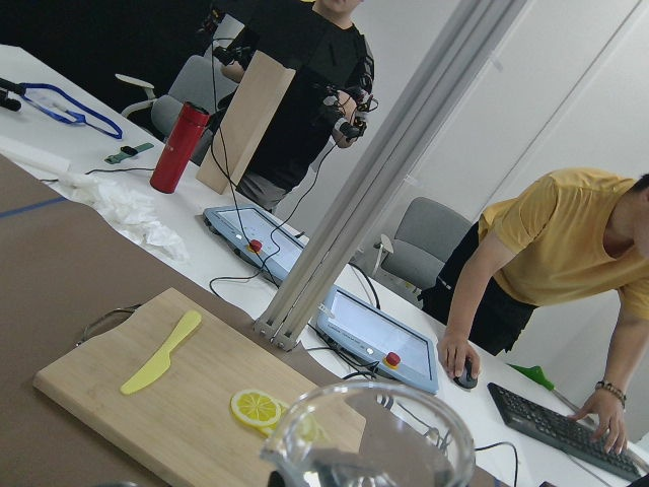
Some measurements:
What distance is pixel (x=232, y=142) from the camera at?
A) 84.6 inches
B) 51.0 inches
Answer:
B)
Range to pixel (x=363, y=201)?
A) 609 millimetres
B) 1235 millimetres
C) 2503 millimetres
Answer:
A)
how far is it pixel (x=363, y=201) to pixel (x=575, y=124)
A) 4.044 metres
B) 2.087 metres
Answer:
B)
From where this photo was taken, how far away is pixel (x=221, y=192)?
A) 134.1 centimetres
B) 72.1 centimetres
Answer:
A)
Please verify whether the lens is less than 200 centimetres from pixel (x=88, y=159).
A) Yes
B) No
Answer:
A)
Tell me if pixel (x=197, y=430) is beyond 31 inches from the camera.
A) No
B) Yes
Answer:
A)
